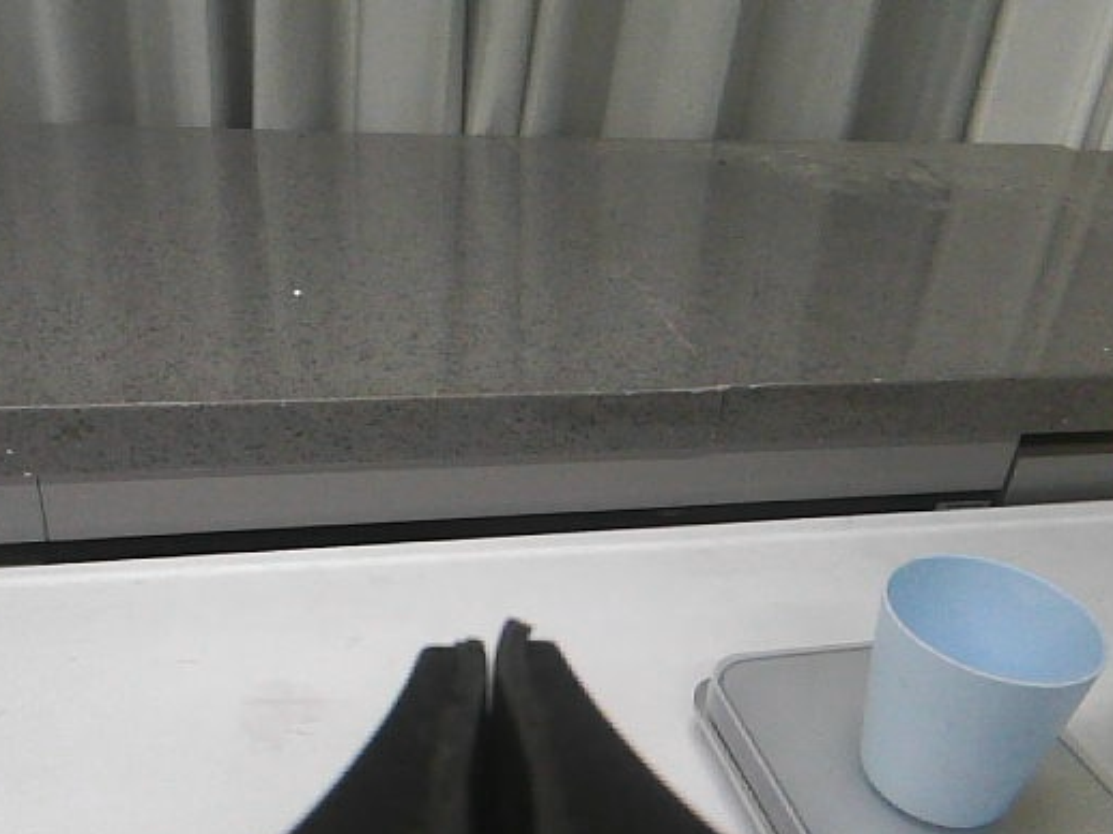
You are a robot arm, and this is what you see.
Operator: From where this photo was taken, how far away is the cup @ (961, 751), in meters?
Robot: 0.371
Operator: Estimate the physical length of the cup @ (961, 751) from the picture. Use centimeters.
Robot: 10.1
